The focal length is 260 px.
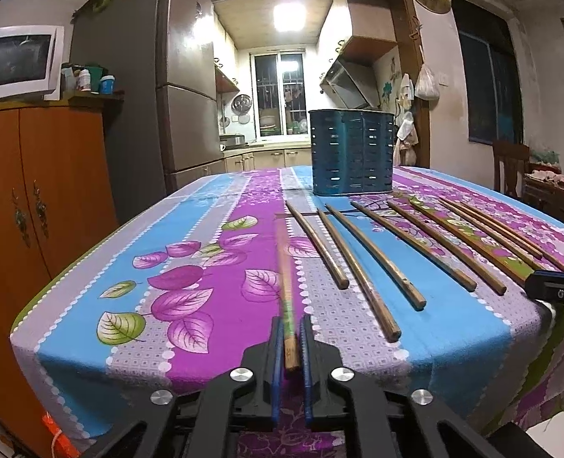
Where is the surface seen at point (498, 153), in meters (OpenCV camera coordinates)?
(1.652, -0.642, 1.436)

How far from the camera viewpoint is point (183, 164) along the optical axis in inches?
38.12

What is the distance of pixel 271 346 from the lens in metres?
0.10

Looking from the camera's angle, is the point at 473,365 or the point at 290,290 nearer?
the point at 473,365

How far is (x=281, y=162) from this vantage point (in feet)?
10.67

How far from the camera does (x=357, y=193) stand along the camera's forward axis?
41.5 centimetres

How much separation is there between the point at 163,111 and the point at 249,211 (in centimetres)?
75.1

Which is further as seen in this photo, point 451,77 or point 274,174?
point 451,77

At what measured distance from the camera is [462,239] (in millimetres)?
228

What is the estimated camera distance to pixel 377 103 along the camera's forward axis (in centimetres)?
220.2

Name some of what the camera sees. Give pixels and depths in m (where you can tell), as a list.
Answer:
- wooden chair [510,166]
- refrigerator [143,94]: 0.816 m
- flowered tablecloth [188,264]: 0.217 m
- blue slotted utensil holder [352,152]: 0.392 m
- orange wooden cabinet [23,205]
- microwave [9,67]

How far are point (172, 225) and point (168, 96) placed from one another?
0.74 metres

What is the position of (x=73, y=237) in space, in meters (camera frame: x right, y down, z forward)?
(-0.658, 0.006, 0.626)

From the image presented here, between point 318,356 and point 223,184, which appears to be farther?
point 223,184

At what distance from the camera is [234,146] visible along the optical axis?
3.06m

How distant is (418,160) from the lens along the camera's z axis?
1563 millimetres

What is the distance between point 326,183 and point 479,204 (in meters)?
0.28

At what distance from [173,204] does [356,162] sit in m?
0.34
